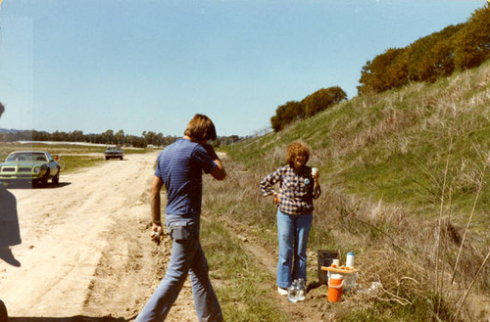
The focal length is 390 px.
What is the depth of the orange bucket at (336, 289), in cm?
488.7
